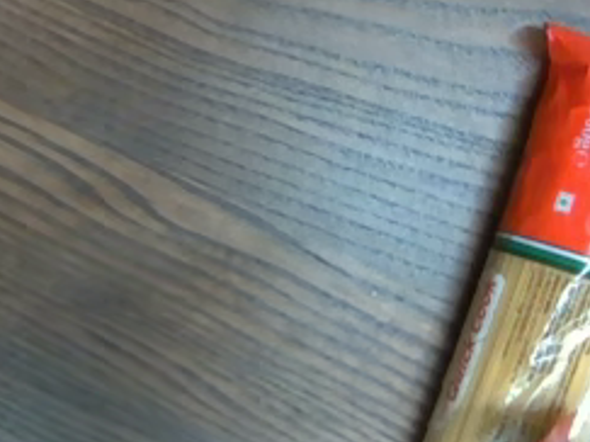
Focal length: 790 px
### How far away does the point at column 120, row 122 sit from the point where this was shot?
A: 24.8cm
B: 14.5cm
A

### What's the distance to the point at column 421, row 156 from the camera position?
A: 17.9cm
B: 26.1cm
B

### How far does the point at column 331, row 406 lie from the point of view of this shot?
A: 18.1cm
B: 37.8cm
C: 26.2cm
C

### Between the point at column 78, row 6 and the point at column 421, row 156, what's the distance?
A: 28.0cm
B: 12.0cm
C: 18.3cm
B

